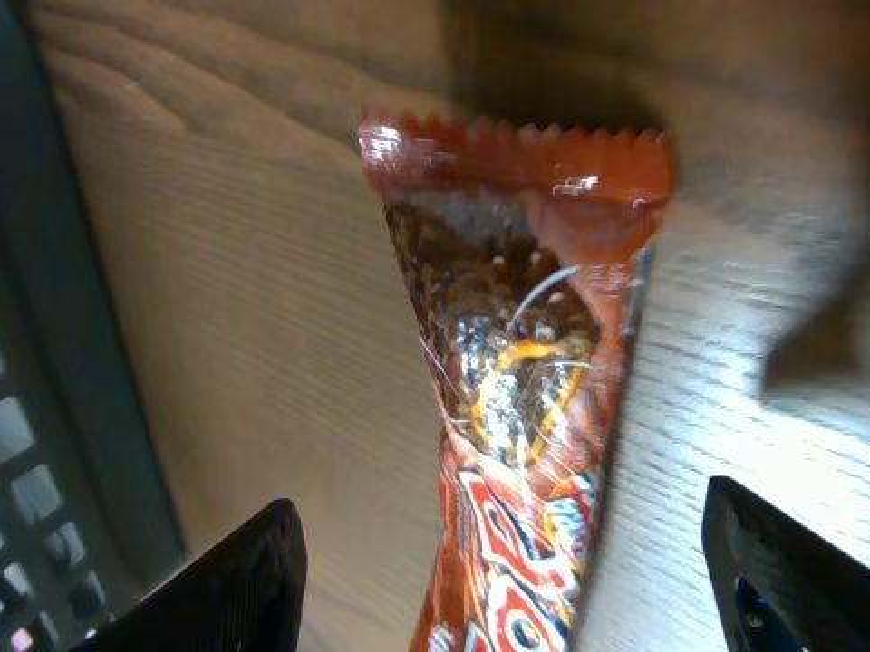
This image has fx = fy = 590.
how far should the hand go to the side and up or down to be in front of the small orange packet
Report lengths in cm. Digits only. Use signs: + is right and up.
Answer: +0.6, +4.8
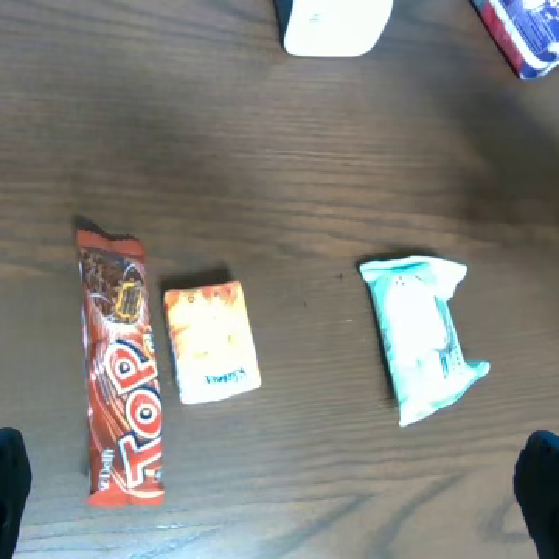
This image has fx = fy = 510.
how far should the hand go to the side and up or down to be in front of the white barcode scanner
Report lengths in cm. Digits only. Positive means right and up.
Answer: +5.0, +7.7
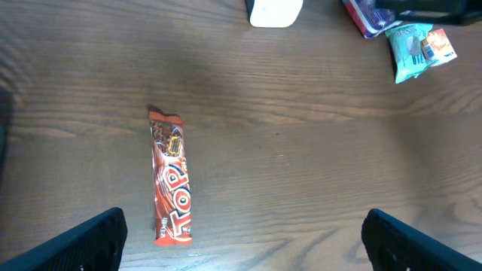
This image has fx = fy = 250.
how far should the hand go to the side and up or down to be in front of the white barcode scanner
Report lengths in cm. Digits only. Positive means right and up.
Answer: +5.0, +7.7
